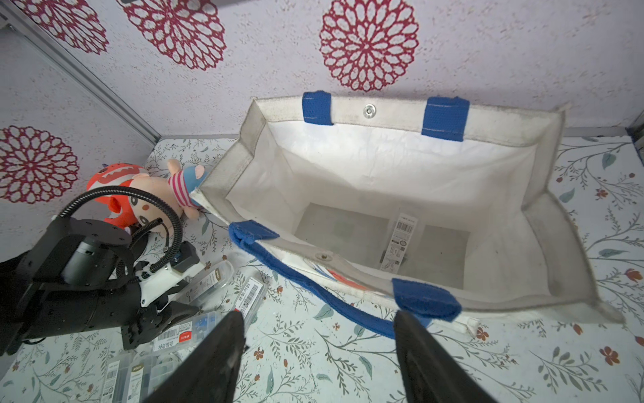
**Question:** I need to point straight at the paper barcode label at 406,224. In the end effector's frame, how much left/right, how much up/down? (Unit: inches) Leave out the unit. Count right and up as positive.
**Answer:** (4.7, -3.3)

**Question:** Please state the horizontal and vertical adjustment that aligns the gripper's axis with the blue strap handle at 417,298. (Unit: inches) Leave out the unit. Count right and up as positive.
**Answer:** (2.4, -1.1)

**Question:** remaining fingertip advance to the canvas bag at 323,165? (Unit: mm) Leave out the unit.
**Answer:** 242

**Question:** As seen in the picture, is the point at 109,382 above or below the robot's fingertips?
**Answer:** Below

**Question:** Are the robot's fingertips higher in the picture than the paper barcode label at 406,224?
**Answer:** No

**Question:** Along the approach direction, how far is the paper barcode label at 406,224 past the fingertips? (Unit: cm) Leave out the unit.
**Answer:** 20.3

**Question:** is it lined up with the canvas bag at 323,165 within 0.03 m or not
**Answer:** Yes

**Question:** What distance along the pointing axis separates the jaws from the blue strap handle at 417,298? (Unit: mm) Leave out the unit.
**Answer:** 38

